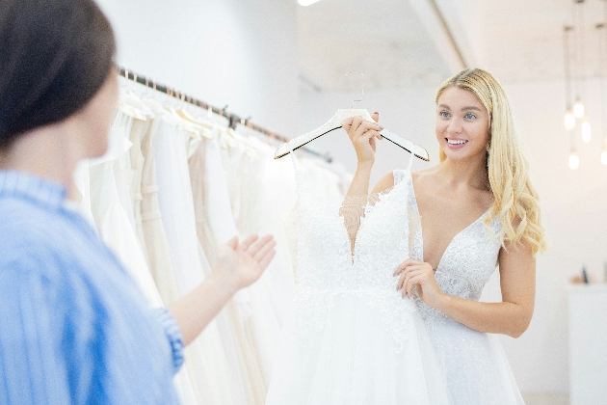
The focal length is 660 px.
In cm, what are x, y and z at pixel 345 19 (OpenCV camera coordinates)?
(29, -127, 456)

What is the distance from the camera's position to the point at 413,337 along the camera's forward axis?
177 centimetres

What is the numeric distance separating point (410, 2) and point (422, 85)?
1246 millimetres

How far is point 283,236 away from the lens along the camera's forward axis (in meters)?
3.03

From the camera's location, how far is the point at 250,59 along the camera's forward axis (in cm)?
393

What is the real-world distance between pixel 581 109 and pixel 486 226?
4.07 metres

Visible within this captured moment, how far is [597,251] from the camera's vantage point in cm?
712

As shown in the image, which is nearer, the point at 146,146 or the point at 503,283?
the point at 503,283

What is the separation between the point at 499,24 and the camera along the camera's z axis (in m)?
7.02

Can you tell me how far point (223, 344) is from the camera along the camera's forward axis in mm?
2365

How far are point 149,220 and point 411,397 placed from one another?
1.03 metres

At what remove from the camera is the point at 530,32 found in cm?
729

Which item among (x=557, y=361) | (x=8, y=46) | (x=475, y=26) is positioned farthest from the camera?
(x=557, y=361)

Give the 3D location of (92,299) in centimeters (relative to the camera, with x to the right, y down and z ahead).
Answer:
(-23, 10, 70)

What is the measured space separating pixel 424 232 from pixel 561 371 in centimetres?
595

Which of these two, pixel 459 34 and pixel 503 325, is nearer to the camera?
pixel 503 325

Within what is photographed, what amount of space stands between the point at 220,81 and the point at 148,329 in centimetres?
293

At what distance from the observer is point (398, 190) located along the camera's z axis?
1.88 m

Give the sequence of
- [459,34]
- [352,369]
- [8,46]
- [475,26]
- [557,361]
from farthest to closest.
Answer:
[557,361] → [475,26] → [459,34] → [352,369] → [8,46]

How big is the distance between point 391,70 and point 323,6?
875mm

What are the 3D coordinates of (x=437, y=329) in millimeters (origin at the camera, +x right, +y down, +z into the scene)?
(386, 364, 1886)

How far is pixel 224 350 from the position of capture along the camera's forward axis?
2.33 meters

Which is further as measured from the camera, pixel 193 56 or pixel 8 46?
pixel 193 56
